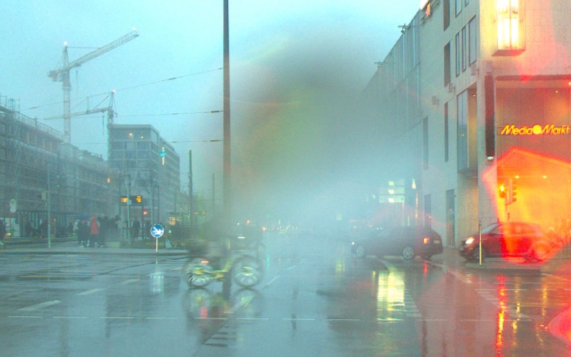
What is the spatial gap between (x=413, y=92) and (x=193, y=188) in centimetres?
3240

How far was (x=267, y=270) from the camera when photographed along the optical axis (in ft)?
61.2

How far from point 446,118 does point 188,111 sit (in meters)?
21.2

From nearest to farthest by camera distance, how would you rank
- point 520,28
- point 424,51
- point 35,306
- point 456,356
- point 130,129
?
1. point 520,28
2. point 35,306
3. point 130,129
4. point 456,356
5. point 424,51

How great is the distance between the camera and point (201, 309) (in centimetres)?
1854

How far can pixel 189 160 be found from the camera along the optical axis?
39901 mm

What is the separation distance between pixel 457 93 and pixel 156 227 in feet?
70.7

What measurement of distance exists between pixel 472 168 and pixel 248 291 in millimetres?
31960

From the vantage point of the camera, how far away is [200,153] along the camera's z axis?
39.8m

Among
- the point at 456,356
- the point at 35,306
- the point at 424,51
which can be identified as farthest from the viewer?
the point at 424,51

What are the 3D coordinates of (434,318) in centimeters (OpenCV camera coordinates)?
(1014, 910, 5550)

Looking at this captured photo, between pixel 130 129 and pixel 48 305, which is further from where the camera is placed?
pixel 130 129

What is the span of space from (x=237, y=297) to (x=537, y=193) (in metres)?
36.2

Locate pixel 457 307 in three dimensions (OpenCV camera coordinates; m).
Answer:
(10.62, 7.58, 50.00)

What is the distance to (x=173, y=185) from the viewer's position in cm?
3971

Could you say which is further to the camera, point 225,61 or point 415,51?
point 415,51

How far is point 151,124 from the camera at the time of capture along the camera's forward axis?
39.4 meters

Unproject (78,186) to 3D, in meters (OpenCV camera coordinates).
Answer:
(-9.57, 0.40, 38.81)

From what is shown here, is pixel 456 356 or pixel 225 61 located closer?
pixel 225 61

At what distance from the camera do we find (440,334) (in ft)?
181

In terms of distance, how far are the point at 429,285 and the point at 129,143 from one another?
25361mm

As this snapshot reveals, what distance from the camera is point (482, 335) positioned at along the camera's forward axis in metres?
44.3

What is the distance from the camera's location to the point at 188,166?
39878mm
